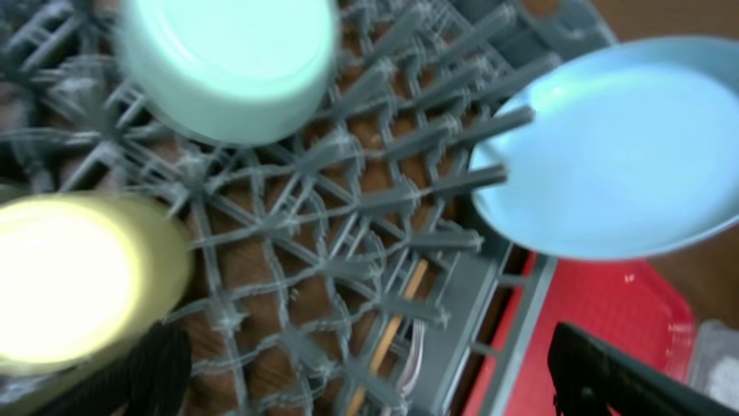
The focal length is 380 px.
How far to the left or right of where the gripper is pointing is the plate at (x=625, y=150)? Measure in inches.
My estimate is 6.8in right.
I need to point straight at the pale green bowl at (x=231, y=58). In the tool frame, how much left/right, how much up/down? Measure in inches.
Go 2.5in left and 2.3in up.
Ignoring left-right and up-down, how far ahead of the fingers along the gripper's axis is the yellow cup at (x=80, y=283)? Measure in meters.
About 0.028m along the axis.
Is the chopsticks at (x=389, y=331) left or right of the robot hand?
Looks like right.
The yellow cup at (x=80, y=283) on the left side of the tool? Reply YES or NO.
YES
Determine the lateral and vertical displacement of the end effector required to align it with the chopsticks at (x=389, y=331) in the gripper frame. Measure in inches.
Shift 0.6in right and 4.9in down.
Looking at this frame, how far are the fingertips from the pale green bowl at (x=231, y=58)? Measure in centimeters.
That's about 14.4cm.
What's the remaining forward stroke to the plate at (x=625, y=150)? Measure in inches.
About 6.8in, forward only.
